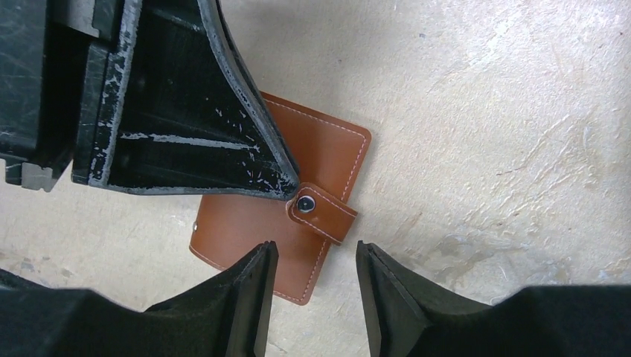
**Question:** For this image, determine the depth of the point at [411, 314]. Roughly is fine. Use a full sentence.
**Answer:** The point at [411, 314] has a depth from the camera of 7 cm.

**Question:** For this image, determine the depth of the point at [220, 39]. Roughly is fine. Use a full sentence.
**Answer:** The point at [220, 39] has a depth from the camera of 10 cm.

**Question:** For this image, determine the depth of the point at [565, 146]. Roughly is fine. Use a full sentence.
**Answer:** The point at [565, 146] has a depth from the camera of 15 cm.

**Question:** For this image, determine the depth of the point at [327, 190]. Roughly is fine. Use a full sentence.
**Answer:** The point at [327, 190] has a depth from the camera of 17 cm.

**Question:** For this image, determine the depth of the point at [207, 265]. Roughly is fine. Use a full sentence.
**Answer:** The point at [207, 265] has a depth from the camera of 21 cm.

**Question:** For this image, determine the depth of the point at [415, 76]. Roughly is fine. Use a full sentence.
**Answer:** The point at [415, 76] has a depth from the camera of 16 cm.

